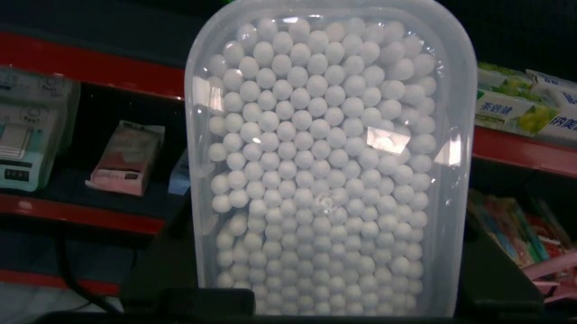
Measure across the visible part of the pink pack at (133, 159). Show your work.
True size ≈ 12.4 cm
Endpoints: (105, 149), (153, 166)
Size in pixels = √((153 − 105)² + (166 − 149)²) = 51 px
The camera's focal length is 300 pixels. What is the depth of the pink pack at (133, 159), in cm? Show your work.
Distance = focal length × true size / size in pixels = 300 × 12.4 / 51 = 72.9 cm
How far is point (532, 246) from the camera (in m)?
0.773
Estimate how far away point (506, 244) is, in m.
0.760
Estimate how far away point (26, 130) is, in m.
0.650
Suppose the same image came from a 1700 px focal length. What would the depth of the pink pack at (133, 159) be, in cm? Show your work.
Distance = focal length × true size / size in pixels = 1700 × 12.4 / 51 = 413.3 cm
